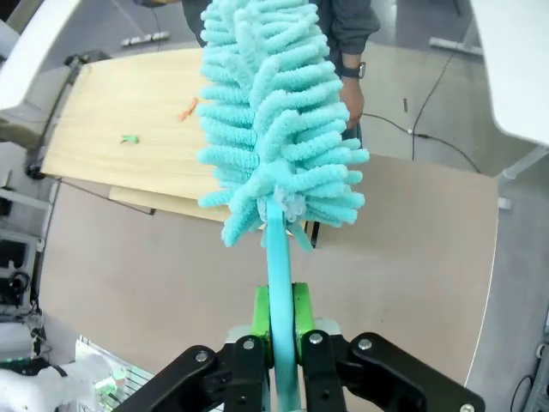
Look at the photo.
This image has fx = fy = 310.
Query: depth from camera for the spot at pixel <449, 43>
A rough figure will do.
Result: That's 145 centimeters.
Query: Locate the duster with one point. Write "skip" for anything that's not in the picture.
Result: <274, 112>
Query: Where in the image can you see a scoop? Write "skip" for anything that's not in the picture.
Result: skip
